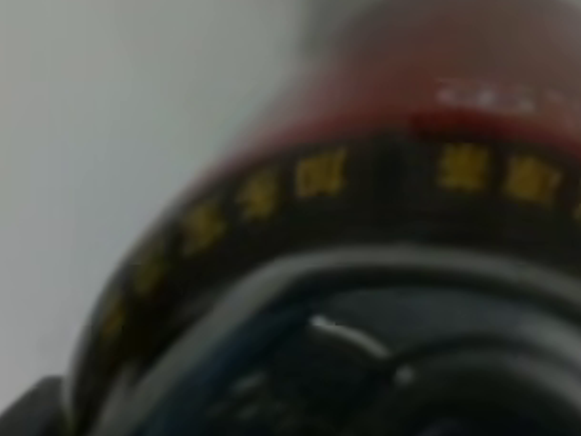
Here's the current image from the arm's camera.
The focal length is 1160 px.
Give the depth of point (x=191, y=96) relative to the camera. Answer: Approximately 20.3 cm.
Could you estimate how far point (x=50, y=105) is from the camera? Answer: Approximately 21.0 cm.
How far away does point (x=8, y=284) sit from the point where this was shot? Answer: Approximately 22.3 cm.
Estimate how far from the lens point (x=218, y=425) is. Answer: Approximately 8.9 cm.
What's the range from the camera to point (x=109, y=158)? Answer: Approximately 21.0 cm.
